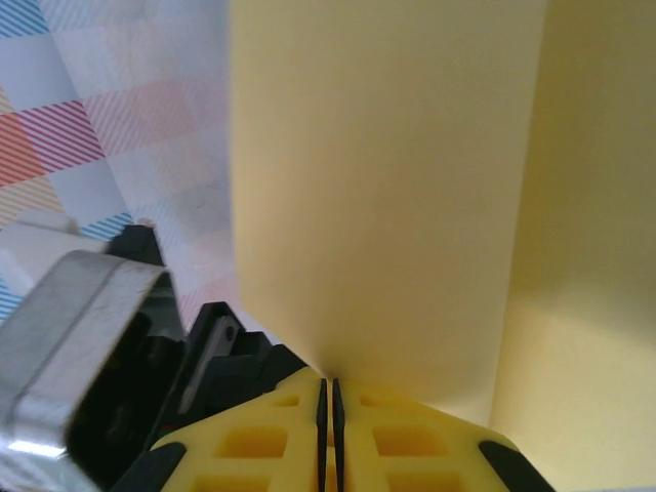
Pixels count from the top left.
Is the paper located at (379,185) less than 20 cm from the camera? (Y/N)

Y

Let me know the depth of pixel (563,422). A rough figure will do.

about 11 cm

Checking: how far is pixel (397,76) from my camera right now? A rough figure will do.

about 8 cm

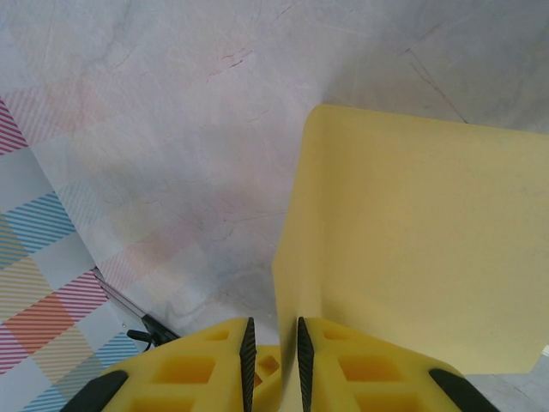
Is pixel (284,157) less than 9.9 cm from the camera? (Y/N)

N

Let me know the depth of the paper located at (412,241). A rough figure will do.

about 14 cm

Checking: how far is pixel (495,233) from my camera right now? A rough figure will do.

about 12 cm

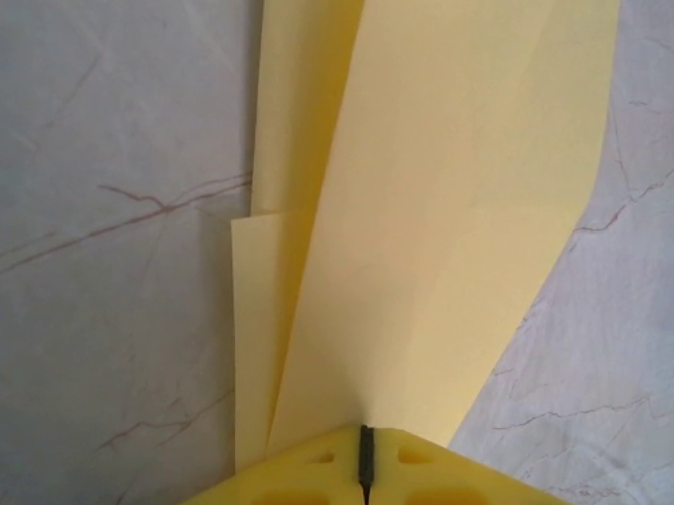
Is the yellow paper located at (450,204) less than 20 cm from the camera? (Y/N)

Y

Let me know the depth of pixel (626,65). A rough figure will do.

about 13 cm

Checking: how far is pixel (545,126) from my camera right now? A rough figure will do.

about 11 cm

